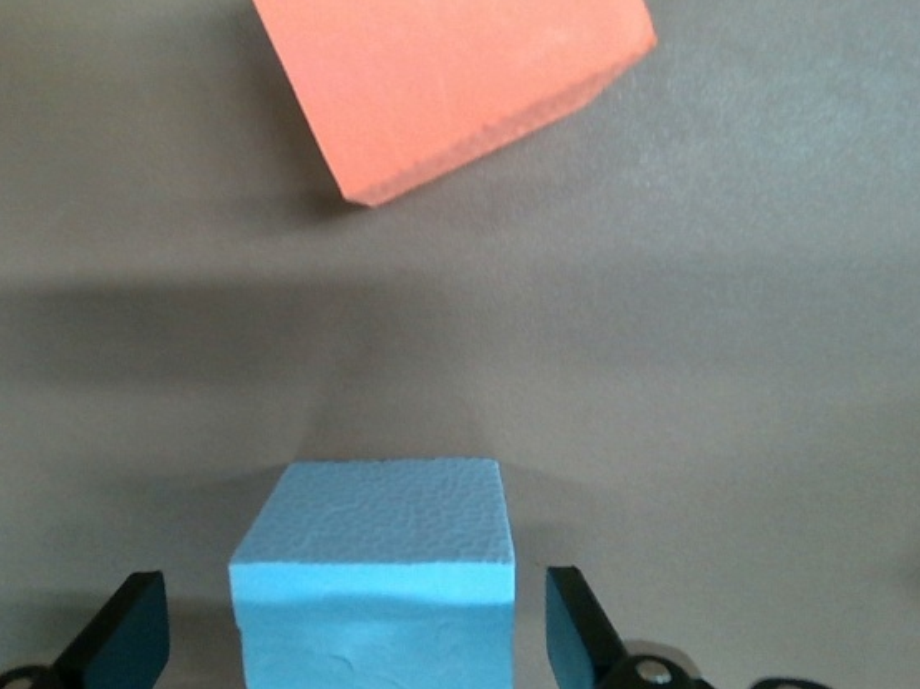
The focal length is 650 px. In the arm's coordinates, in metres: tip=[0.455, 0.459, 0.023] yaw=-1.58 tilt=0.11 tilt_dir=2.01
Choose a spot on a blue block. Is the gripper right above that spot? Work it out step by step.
Blue block: at (371, 571)
Spot straight below the gripper: (356, 580)
Offset right in the image ≈ 0.009 m
Offset up in the image ≈ 0.021 m
Image right, in the arm's axes = (cos(yaw), sin(yaw)) = (cos(-1.58), sin(-1.58)) = (-0.009, -1.000)
Image up, in the arm's axes = (-sin(yaw), cos(yaw)) = (1.000, -0.009)
Move = offset right × image right + offset up × image up = 0.009 × (-0.009, -1.000) + 0.021 × (1.000, -0.009) = (0.021, -0.009) m
New position = tip + move = (0.455, 0.459) + (0.021, -0.009) = (0.476, 0.450) m
Distance to move = √(0.021² + (-0.009)²) = 0.023 m
Lined up (within 0.02 m)? 0.023 ≥ 0.02, so no
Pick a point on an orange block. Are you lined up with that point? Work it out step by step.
Orange block: at (425, 53)
Spot straight below the gripper: (356, 580)
Offset right in the image ≈ 0.019 m
Offset up in the image ≈ 0.116 m
Image right, in the arm's axes = (cos(yaw), sin(yaw)) = (cos(-1.58), sin(-1.58)) = (-0.009, -1.000)
Image up, in the arm's axes = (-sin(yaw), cos(yaw)) = (1.000, -0.009)
Move = offset right × image right + offset up × image up = 0.019 × (-0.009, -1.000) + 0.116 × (1.000, -0.009) = (0.116, -0.020) m
New position = tip + move = (0.455, 0.459) + (0.116, -0.020) = (0.571, 0.439) m
Distance to move = √(0.116² + (-0.020)²) = 0.118 m
Lined up (within 0.02 m)? 0.118 ≥ 0.02, so no
